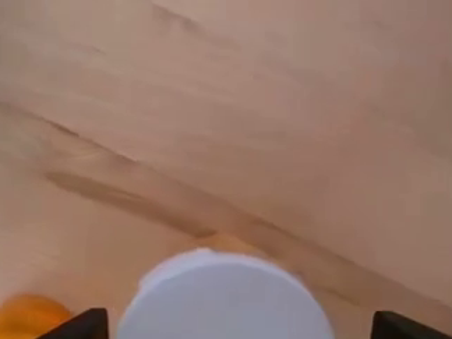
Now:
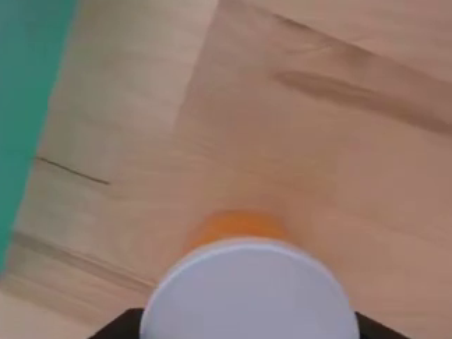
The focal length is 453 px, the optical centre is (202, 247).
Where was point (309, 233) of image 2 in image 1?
hidden
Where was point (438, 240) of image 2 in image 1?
hidden
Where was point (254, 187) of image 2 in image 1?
[29, 276]
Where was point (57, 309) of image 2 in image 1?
out of view
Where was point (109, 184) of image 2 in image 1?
out of view
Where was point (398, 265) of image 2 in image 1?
out of view
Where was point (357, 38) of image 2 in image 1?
[122, 147]
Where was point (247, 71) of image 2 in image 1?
[22, 170]
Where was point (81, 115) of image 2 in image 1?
out of view
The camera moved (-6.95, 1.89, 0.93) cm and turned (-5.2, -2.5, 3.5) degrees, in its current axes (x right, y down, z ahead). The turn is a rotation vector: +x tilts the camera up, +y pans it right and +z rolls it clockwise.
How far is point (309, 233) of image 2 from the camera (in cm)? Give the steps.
In image 1: hidden, so can't triangulate
Depth by eye ≈ 15.2 cm
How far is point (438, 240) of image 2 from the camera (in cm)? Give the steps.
In image 1: hidden, so can't triangulate
Depth by eye ≈ 15.0 cm
